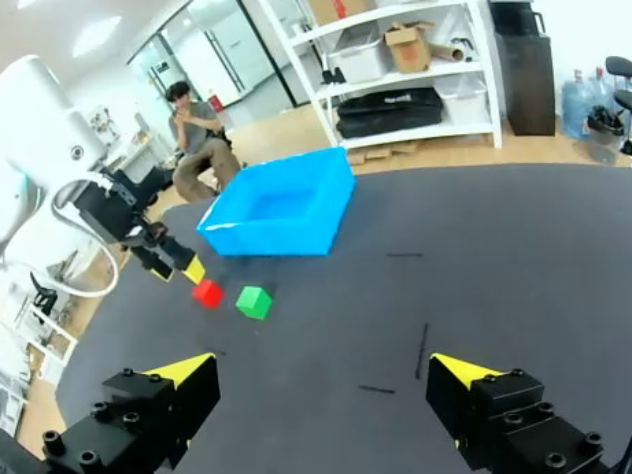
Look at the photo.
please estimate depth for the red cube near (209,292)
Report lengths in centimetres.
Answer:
40.8 centimetres.
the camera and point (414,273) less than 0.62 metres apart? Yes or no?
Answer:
yes
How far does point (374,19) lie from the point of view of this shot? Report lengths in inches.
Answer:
About 55.3 inches from the camera.
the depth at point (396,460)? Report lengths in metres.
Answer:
About 0.182 metres.
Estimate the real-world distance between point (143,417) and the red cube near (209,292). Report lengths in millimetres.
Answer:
Roughly 368 millimetres in a straight line.
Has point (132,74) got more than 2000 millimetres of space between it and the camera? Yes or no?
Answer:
yes
